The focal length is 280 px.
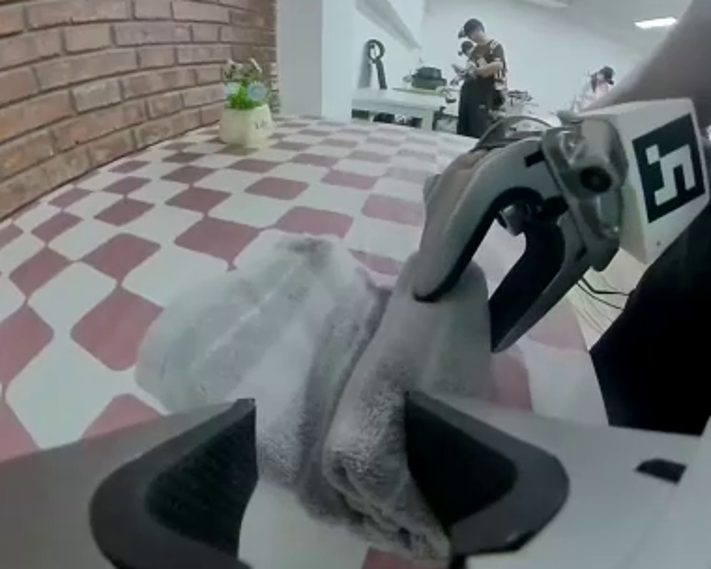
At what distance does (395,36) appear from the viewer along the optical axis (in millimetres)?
2711

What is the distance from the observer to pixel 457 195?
0.152 meters

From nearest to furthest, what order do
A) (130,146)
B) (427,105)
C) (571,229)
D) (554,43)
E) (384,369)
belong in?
1. (384,369)
2. (571,229)
3. (130,146)
4. (427,105)
5. (554,43)

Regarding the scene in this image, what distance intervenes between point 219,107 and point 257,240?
74.5cm

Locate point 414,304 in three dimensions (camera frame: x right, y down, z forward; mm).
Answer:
(34, 12, 163)

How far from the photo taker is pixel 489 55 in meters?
2.243

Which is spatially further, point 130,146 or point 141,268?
point 130,146

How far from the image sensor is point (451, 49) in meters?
3.761

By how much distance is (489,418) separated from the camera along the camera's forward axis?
86 millimetres

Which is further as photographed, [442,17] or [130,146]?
[442,17]

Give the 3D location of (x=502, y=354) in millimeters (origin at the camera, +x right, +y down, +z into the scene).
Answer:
(112, 55, 204)

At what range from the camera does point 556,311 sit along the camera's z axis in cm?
24.1

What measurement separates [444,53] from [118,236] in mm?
5569

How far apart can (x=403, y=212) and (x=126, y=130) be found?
25.10 inches

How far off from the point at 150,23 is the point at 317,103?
0.716 m

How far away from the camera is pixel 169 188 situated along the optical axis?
1.204 ft

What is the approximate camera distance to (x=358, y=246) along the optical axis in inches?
11.46

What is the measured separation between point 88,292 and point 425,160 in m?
0.585

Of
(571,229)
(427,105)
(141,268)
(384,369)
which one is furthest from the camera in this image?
(427,105)

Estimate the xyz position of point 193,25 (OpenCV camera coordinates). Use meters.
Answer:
(-0.423, -0.691, 0.496)

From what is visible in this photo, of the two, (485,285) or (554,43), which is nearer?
(485,285)

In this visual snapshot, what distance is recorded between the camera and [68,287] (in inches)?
7.88

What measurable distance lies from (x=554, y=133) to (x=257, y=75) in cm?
61.4
